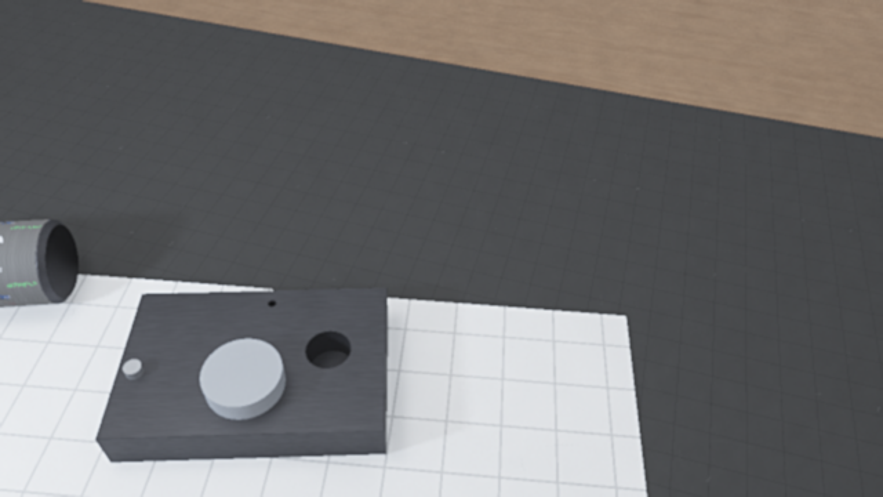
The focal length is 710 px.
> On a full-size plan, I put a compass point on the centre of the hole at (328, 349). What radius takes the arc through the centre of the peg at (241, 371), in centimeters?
6cm
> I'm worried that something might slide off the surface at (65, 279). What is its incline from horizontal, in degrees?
90 degrees
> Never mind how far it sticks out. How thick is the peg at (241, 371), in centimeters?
5cm
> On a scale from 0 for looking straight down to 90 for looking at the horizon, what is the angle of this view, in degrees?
43 degrees
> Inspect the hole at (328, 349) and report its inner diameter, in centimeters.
3cm
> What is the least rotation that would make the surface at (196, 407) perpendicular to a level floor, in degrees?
90 degrees
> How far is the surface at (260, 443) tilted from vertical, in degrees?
0 degrees
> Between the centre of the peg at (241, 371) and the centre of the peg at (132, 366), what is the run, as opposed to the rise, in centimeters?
8cm
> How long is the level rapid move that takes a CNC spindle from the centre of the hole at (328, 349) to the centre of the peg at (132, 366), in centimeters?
13cm
